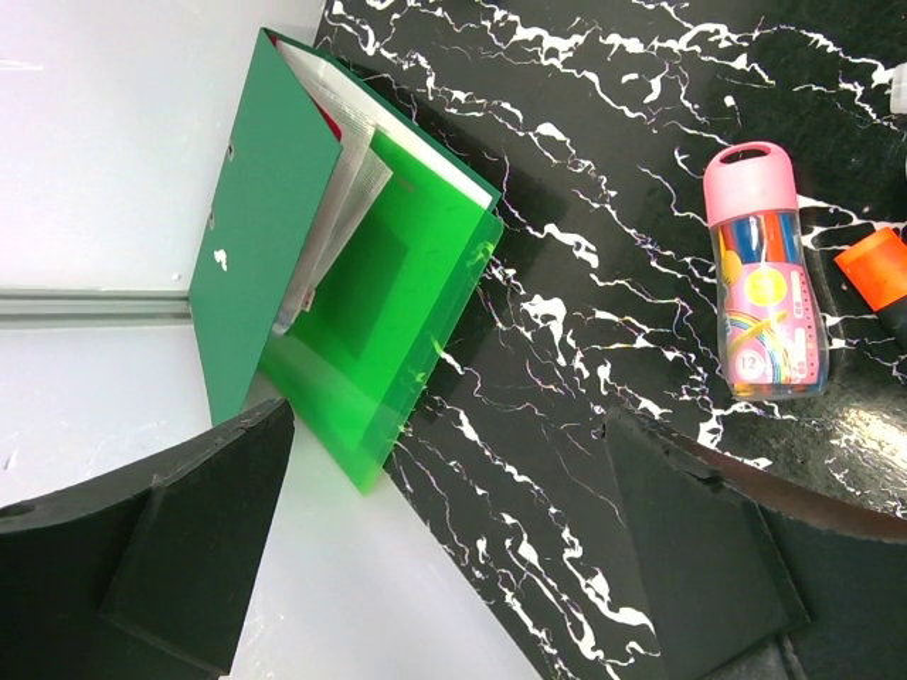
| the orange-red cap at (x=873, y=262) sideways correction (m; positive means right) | +0.201 |
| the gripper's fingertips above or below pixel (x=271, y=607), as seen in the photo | above |
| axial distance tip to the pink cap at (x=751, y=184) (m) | 0.161 |
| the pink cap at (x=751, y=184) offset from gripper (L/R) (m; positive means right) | +0.151 |
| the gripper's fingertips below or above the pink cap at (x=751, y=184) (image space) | below |
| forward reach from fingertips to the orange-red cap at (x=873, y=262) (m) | 0.119 |
